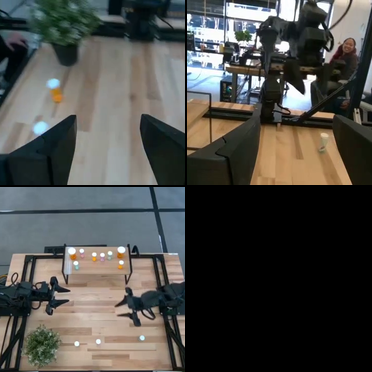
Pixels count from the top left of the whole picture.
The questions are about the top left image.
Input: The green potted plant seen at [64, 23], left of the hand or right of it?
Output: left
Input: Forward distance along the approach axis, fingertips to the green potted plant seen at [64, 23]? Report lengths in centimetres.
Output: 32.5
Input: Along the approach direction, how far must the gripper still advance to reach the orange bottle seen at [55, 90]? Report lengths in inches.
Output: 11.0
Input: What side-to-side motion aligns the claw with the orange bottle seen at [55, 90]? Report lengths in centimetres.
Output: 10.1 to the left
